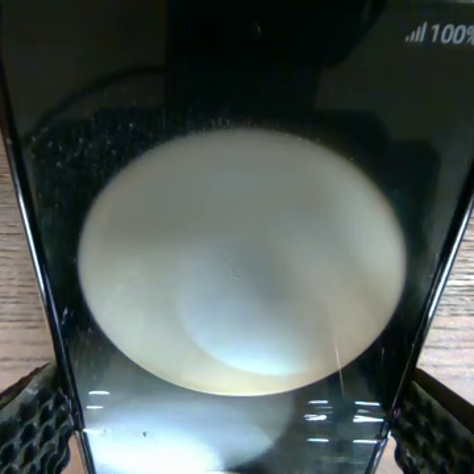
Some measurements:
Query: What's the offset between my fingertips and the phone, per axis of my own frame? Use metres.
Result: right 0.021, up 0.066, back 0.005
